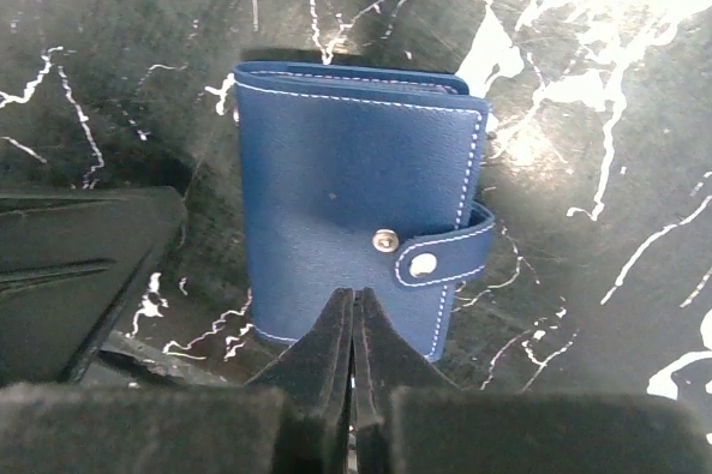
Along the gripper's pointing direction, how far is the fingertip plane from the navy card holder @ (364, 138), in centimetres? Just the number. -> 3.9
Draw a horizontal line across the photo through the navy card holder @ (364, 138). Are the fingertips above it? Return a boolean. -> False
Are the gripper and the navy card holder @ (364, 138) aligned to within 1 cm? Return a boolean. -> False
